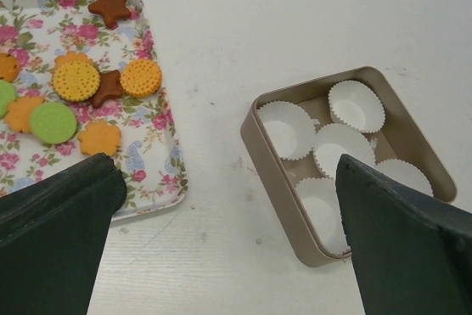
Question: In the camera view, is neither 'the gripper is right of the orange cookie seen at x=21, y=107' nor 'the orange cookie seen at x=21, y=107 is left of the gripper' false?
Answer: yes

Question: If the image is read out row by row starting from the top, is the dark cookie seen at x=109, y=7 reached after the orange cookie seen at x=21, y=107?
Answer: no

